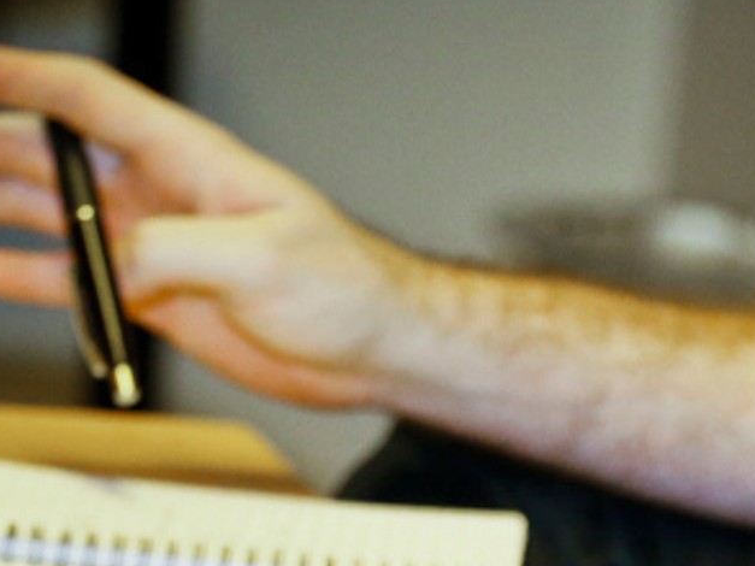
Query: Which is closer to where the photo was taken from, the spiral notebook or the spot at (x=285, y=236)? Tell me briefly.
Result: The closer one is the spiral notebook.
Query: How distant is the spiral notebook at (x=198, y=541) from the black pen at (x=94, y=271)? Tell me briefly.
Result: It's about 158 mm.
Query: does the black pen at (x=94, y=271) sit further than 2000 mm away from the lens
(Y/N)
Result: N.
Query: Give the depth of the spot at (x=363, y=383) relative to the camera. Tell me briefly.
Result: Depth: 1020 mm.
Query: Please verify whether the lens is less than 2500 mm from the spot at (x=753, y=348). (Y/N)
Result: Y.
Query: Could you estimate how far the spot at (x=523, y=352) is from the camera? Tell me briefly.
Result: I'd estimate 1030 mm.
